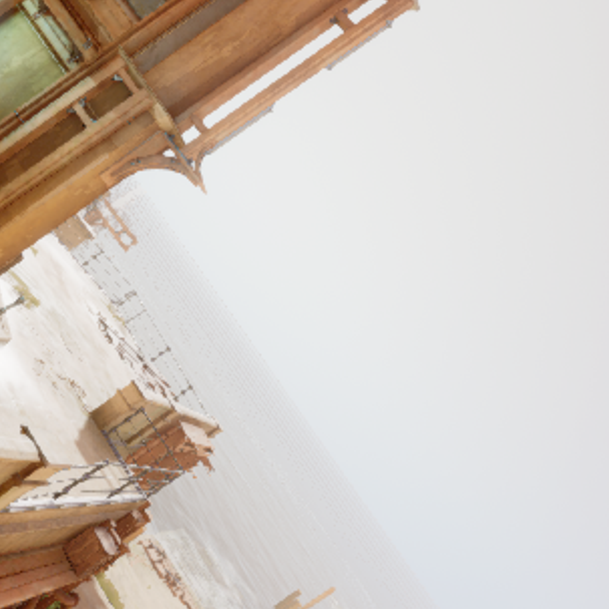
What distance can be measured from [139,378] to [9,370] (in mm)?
9287

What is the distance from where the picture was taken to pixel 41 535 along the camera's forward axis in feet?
30.5

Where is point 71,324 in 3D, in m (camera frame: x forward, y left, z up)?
(16.98, 6.33, -0.62)

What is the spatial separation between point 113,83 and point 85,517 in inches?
277

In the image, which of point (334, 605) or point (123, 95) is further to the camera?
point (334, 605)

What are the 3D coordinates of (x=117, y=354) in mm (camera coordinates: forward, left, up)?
(19823, 5943, -1665)

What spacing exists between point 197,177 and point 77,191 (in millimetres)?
2038

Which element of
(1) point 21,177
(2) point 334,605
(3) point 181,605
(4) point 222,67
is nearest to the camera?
(1) point 21,177

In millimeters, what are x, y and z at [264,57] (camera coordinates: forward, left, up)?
(10603, 690, 3834)

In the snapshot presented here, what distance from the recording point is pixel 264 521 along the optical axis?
7313 cm

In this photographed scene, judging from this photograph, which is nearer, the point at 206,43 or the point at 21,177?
the point at 21,177

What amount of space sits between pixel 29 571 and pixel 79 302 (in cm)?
1170

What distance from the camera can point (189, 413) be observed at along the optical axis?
17.2 metres

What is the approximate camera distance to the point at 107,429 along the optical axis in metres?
13.4

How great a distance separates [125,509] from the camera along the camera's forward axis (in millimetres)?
12232

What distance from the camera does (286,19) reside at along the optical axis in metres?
10.6

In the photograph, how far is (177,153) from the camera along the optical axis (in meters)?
10.1

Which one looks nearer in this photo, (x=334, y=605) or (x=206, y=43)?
(x=206, y=43)

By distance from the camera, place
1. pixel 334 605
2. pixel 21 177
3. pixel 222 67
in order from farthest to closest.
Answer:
pixel 334 605, pixel 222 67, pixel 21 177

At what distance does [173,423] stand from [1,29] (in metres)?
9.93

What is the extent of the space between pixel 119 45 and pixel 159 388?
14.4 meters

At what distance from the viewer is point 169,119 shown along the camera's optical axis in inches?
398

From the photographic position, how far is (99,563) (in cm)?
1062
